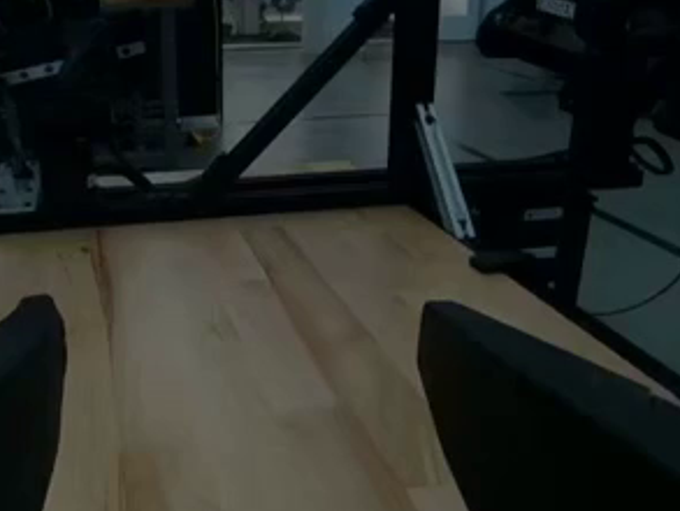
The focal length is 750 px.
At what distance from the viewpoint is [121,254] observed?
2.194 feet

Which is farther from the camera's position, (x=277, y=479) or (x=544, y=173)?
(x=544, y=173)

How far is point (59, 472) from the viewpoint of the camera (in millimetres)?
386

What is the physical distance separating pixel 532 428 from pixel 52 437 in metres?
0.057

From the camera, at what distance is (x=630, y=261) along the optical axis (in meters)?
2.970

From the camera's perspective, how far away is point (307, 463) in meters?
0.413

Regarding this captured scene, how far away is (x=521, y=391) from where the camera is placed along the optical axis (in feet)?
0.290

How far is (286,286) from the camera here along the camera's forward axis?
62.4 cm

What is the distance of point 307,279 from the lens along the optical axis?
0.636m

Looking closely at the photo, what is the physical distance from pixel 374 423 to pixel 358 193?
1.367ft

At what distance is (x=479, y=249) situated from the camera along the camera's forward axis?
0.724 metres

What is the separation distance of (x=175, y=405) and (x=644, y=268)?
270.2 cm

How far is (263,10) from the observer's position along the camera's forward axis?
4.592m

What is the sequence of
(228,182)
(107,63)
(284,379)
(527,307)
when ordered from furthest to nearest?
(228,182), (527,307), (107,63), (284,379)

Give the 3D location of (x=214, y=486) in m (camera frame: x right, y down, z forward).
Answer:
(-0.065, 0.118, 0.387)

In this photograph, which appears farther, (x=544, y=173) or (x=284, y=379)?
(x=544, y=173)

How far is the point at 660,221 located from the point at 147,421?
3.219 metres

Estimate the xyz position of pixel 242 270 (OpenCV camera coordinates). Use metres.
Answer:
(-0.086, 0.013, 0.650)

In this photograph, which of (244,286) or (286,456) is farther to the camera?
(244,286)

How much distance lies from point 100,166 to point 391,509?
0.541 meters

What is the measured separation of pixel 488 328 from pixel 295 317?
1.559 feet

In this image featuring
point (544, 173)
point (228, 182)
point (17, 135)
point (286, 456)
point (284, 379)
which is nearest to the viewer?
point (286, 456)

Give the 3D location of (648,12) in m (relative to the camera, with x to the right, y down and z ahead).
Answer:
(0.303, -0.245, 0.811)
